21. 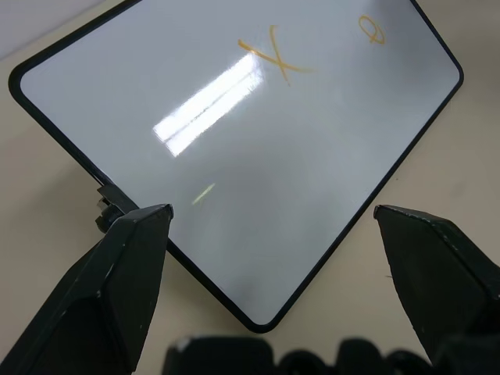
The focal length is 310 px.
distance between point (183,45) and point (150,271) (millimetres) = 141
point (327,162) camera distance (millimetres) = 210
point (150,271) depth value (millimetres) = 82
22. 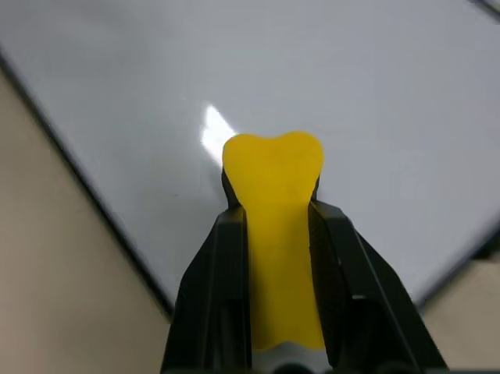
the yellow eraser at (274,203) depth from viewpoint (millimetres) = 98
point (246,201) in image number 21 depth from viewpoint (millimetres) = 182
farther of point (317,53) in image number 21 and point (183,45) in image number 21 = point (317,53) in image number 21
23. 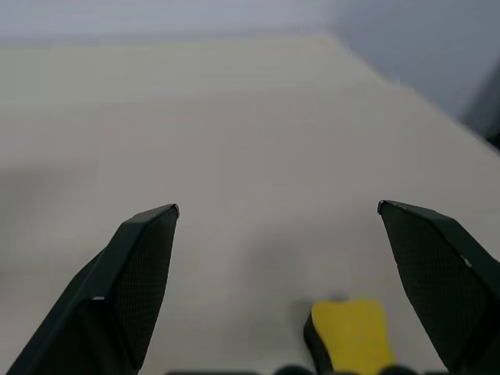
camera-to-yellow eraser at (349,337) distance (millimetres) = 137
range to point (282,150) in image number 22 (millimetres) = 104
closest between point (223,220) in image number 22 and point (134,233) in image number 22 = point (223,220) in image number 22
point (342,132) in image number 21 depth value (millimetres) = 218
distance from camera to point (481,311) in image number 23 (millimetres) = 62
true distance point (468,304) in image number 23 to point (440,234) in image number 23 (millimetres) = 16
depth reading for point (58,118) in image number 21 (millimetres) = 145
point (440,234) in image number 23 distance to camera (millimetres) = 73
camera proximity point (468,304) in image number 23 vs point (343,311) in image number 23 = point (468,304) in image number 23
